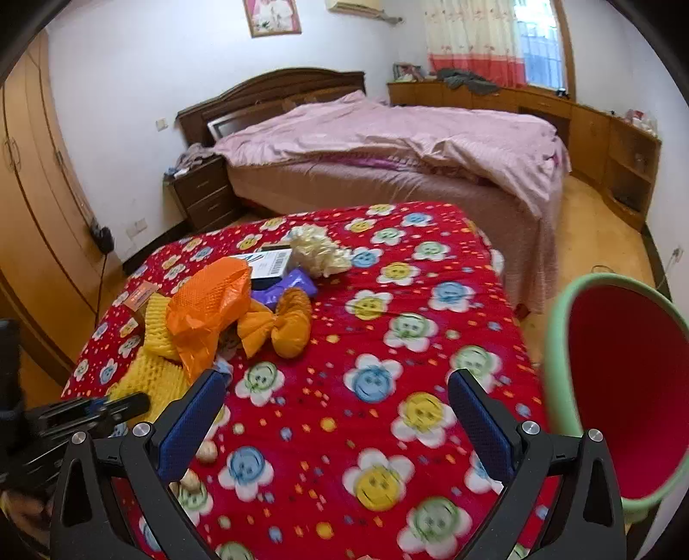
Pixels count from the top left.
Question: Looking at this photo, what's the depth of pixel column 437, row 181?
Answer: 691mm

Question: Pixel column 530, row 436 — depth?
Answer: 56mm

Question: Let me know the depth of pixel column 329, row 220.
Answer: 364mm

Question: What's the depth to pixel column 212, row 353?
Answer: 188mm

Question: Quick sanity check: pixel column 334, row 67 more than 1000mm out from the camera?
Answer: yep

